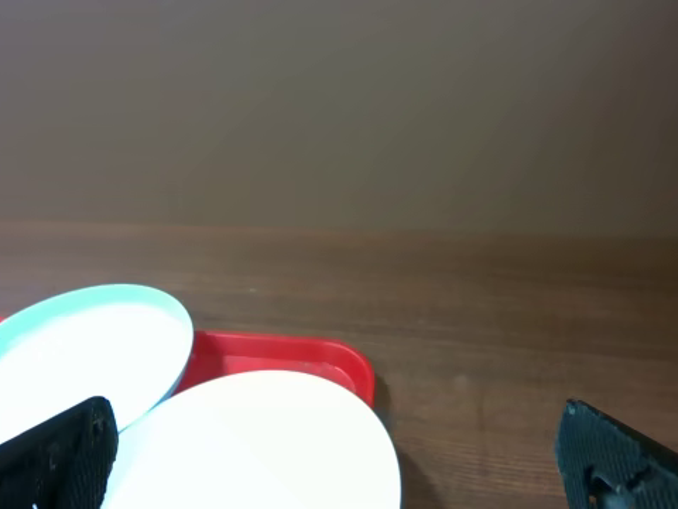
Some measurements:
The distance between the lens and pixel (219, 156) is 599 millimetres.
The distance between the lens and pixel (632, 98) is 505 millimetres.
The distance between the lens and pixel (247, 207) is 628 millimetres.
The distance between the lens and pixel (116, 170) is 628 millimetres.
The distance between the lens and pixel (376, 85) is 533 millimetres.
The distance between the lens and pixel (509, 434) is 313 millimetres.
